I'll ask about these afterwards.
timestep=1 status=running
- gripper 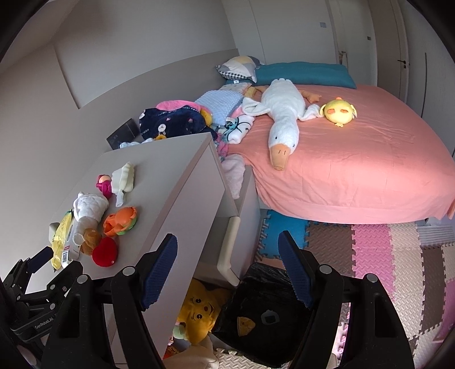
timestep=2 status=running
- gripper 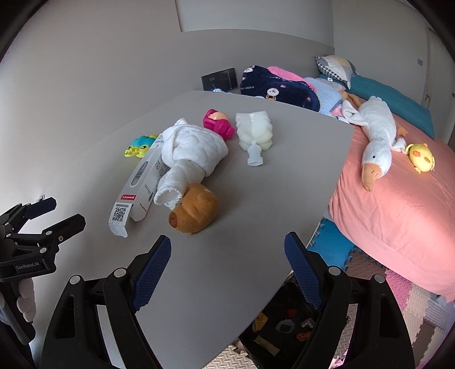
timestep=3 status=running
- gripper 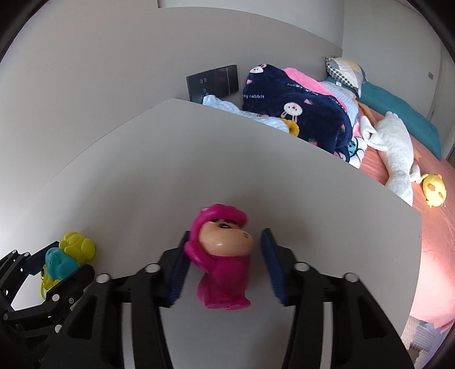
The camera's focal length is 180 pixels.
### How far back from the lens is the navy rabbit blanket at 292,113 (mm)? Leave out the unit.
337

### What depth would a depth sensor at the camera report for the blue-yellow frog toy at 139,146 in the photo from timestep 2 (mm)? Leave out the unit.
238

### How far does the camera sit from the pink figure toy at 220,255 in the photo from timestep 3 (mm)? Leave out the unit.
89

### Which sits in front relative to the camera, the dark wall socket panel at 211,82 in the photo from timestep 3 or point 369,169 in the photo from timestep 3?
dark wall socket panel at 211,82 in the photo from timestep 3

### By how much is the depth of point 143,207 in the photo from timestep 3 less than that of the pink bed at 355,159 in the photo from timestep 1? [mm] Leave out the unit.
453

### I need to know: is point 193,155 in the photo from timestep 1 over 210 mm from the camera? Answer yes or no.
yes

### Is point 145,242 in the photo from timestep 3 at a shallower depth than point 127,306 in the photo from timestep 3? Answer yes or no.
no

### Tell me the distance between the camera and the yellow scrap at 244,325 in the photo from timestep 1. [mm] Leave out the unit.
611

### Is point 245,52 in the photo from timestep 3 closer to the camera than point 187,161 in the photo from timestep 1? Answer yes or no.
no

